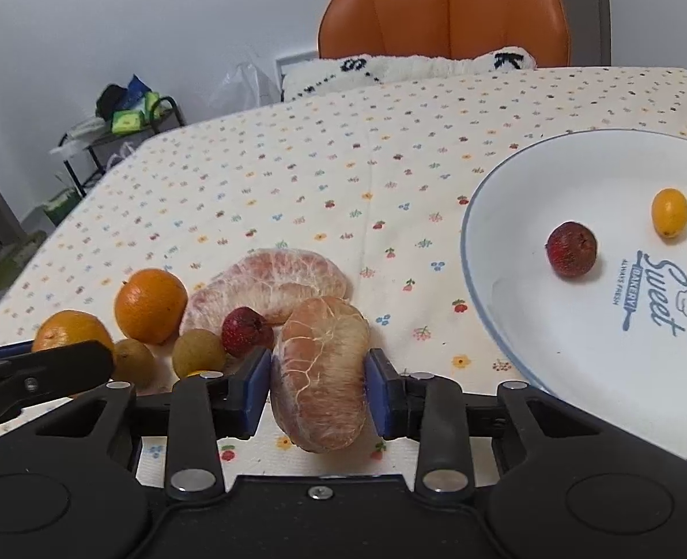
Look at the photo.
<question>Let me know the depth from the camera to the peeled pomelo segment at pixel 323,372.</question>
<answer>12.6 centimetres</answer>
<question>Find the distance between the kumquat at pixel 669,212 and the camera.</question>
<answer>17.7 centimetres</answer>
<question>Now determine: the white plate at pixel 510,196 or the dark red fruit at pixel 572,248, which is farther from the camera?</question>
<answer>the white plate</answer>
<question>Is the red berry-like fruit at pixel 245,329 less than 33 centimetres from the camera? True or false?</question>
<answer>true</answer>
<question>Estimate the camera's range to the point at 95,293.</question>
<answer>27.8 centimetres</answer>
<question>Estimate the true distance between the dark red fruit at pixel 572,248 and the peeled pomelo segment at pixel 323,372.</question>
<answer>12.8 centimetres</answer>
